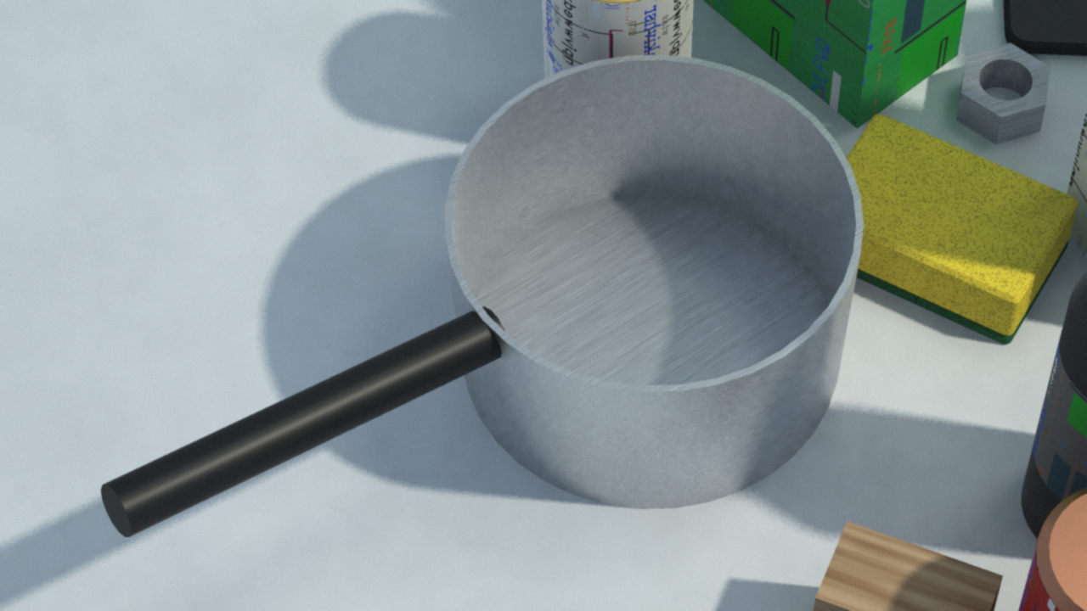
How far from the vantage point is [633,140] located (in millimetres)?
1160

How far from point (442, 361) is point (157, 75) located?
0.285 metres

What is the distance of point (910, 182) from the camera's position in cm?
115.3

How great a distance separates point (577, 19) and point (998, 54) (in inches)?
8.42

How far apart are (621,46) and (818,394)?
17.2 centimetres

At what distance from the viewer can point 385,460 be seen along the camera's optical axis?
44.07 inches

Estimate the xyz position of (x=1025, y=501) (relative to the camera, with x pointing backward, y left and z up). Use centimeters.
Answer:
(-109.1, -19.9, -8.1)

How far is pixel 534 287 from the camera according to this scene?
1163 mm

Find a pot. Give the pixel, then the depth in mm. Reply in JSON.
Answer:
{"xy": [611, 281], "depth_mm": 1164}

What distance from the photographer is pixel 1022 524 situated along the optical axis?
1.095 m

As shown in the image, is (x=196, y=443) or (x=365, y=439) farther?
(x=365, y=439)

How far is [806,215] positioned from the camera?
1143 millimetres

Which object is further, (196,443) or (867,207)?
(867,207)

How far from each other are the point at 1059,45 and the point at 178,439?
447 mm

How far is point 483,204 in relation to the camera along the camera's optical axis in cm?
112.8

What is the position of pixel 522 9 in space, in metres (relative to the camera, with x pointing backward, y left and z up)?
(-1.260, 0.010, 0.141)

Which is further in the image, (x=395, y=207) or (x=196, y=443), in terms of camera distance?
(x=395, y=207)

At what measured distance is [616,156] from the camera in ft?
3.830
